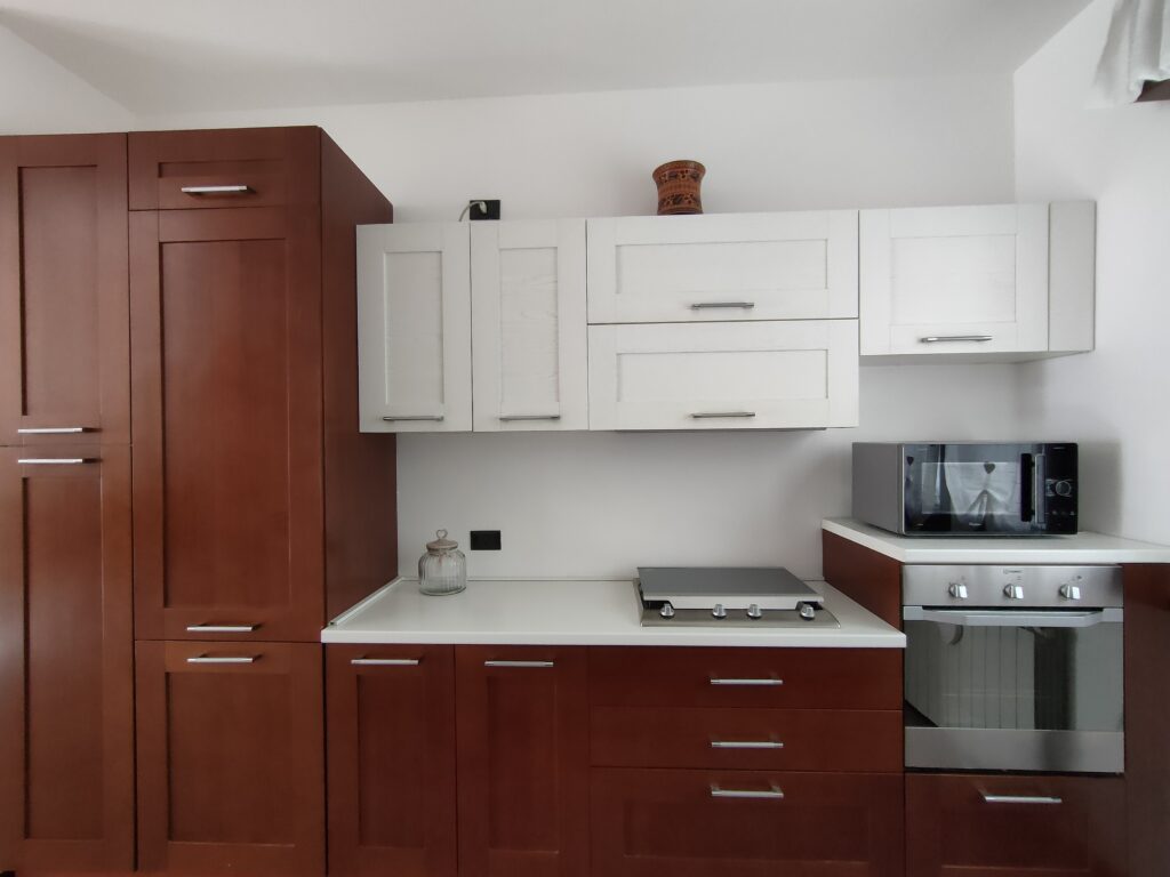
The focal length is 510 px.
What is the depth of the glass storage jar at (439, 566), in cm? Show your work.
Edges: (442, 529), (442, 595)
Physical size ≈ 23.8 cm
Size in pixels = 595 - 529 = 66 px
Depth = focal length · physical size / size in pixels = 510 · 23.8 / 66 = 183.9 cm
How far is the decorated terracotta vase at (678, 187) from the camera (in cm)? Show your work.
Edges: (679, 159), (679, 215)
Physical size ≈ 18.9 cm
Size in pixels = 215 - 159 = 56 px
Depth = focal length · physical size / size in pixels = 510 · 18.9 / 56 = 172.1 cm
